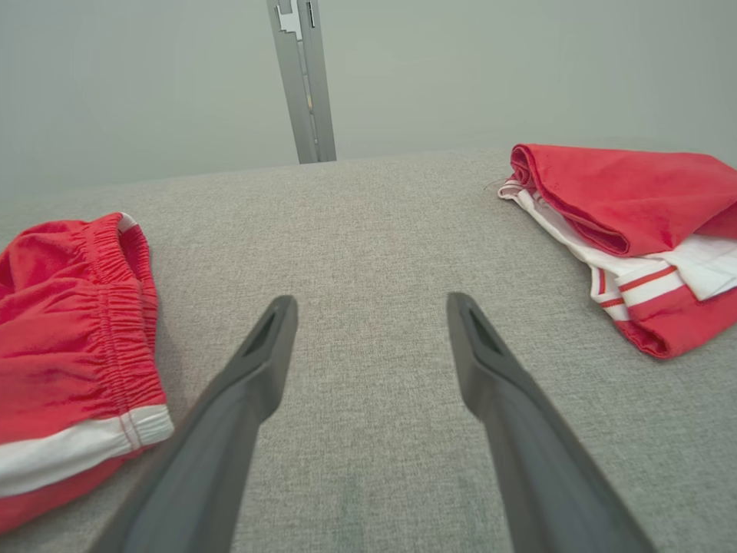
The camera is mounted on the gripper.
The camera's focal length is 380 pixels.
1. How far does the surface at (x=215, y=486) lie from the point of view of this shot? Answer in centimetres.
6.1
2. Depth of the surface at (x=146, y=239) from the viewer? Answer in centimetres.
30.4
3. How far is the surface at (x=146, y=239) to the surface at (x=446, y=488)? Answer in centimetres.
28.7
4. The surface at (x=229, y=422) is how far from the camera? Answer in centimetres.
7.1
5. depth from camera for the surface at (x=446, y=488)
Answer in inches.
6.2
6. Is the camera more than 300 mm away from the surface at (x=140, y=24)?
yes
